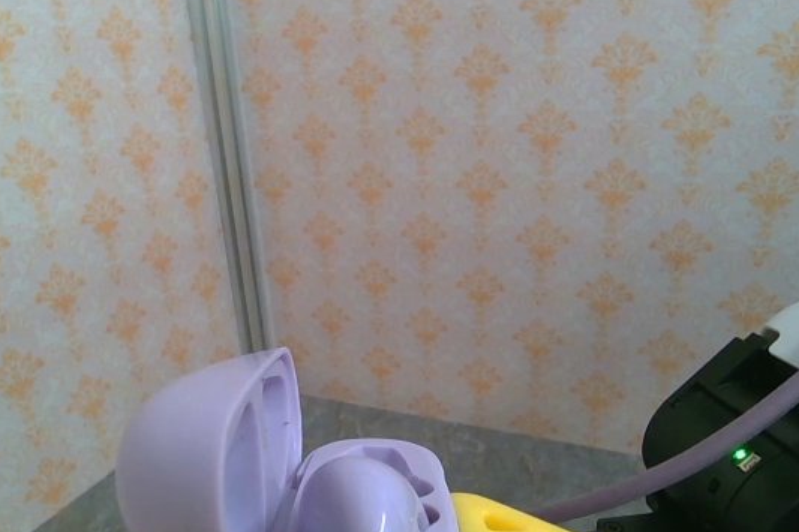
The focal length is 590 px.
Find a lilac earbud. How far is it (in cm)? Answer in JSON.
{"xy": [365, 520], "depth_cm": 5.8}
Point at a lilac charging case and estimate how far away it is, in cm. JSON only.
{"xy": [222, 510], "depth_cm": 5.6}
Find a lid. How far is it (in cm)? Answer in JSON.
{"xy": [209, 456], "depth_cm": 5.7}
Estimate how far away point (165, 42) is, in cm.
69.2
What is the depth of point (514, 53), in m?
0.615
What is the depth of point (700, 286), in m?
0.618
